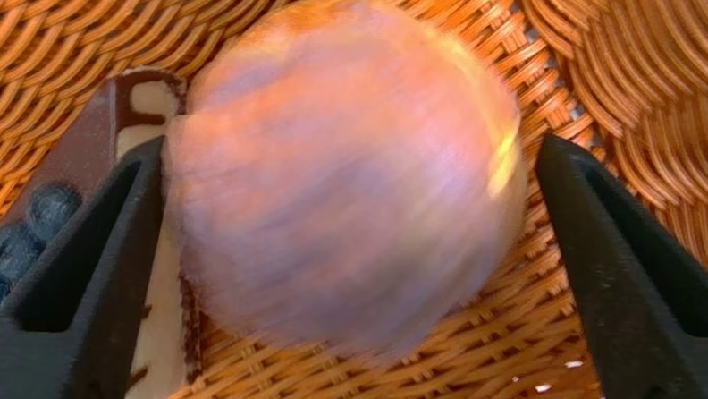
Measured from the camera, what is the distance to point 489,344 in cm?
18.2

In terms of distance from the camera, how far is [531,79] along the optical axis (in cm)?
17.0

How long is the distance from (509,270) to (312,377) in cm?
7.3

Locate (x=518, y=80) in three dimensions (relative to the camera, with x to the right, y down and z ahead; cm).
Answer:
(4.7, -3.4, 17.1)

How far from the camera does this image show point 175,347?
17.7 cm

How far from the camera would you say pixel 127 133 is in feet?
0.496

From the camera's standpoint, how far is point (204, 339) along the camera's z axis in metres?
0.200

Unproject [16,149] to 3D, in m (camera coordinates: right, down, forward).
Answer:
(-0.113, -0.017, 0.184)

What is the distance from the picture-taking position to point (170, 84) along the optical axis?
0.545 feet

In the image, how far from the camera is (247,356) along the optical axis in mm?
199

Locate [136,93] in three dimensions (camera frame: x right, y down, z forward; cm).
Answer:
(-6.0, -2.9, 15.4)

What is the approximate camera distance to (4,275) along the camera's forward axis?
0.500 ft

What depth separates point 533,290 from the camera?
177 mm

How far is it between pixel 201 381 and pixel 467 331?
0.305 feet
